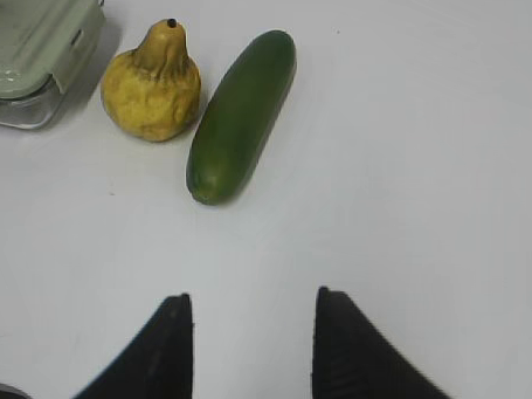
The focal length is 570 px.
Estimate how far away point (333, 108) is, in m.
0.465
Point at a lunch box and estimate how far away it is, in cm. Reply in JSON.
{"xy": [8, 45], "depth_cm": 40.3}
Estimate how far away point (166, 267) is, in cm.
37.8
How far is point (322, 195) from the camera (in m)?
0.416
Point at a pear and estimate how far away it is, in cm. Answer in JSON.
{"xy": [152, 83], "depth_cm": 39.4}
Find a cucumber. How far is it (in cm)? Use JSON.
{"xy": [241, 114], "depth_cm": 40.6}
